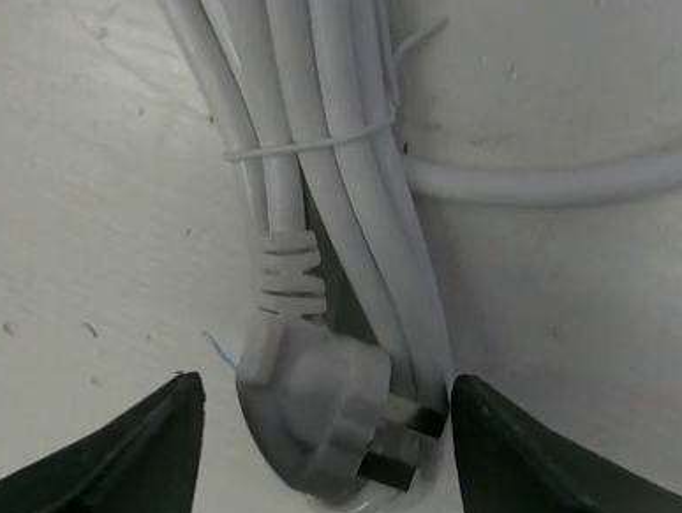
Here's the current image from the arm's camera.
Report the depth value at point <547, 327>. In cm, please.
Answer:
15.5 centimeters
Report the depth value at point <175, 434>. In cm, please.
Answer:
11.9 centimeters
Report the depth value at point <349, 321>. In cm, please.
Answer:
16.1 centimeters
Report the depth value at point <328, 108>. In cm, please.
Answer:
13.4 centimeters
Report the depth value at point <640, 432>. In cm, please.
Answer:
15.8 centimeters
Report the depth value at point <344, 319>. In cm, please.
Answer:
16.2 centimeters
